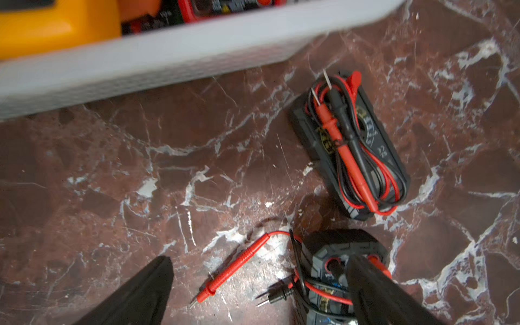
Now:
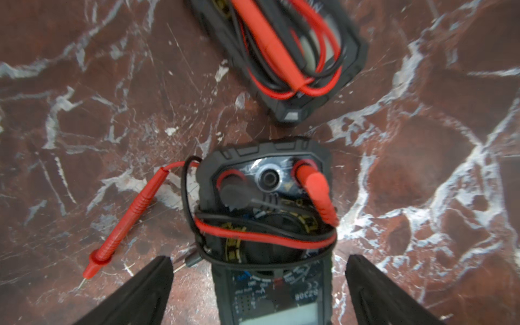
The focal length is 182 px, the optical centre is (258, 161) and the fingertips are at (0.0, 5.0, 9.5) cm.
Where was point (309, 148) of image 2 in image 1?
[376, 248]
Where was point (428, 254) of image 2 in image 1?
[434, 315]
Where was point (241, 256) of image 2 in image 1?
[326, 307]
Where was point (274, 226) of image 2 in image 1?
[347, 291]
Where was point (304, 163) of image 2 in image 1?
[373, 256]
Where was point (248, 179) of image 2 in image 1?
[341, 263]
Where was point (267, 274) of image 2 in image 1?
[340, 321]
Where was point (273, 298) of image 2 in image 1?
out of view
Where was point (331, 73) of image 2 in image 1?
[392, 203]
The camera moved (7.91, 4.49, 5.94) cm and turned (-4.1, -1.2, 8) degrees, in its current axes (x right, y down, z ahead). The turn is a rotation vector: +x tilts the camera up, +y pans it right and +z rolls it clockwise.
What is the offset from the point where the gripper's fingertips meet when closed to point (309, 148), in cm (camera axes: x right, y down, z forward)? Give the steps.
Same point in image 1: (376, 248)
Lens distortion: small
With the camera's turn undone = (376, 248) rotated by (4.1, 1.2, -8) degrees = (388, 217)
Parallax in x = 388 − 309 = 79 px
Pixels from centre = 388 − 258 = 130 px
Depth = (focal length × move right − pixels from centre × move ahead) / parallax = (182 × 7.91 − 130 × 5.94) / 79 = (1439.62 − 772.2) / 79 = 667.42 / 79 = 8.4 cm
Right of the camera = (x − centre x) × depth / focal length = (309 − 258) × 8.4 / 182 = 2.4 cm
Down from the camera = (y − centre y) × depth / focal length = (148 − 161) × 8.4 / 182 = -0.6 cm
Offset = (right, down, depth) − fingertips = (2.4, -0.6, 8.4) − (0.0, 5.0, 9.5) = (2.4, -5.6, -1.1) cm
Would closing now pinch that exact spot? no
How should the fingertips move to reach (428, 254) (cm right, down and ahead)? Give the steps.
Same point in image 1: (434, 315)
Lens distortion: small, but non-square pixels can throw off triangulation
Estimated depth ≈ 13.8 cm
Right of the camera ≈ 12.9 cm
Down from the camera ≈ 6.7 cm
Offset = (right, down, depth) − fingertips = (12.9, 6.7, 13.8) − (0.0, 5.0, 9.5) = (12.9, 1.7, 4.3) cm
Would closing now pinch that exact spot? no
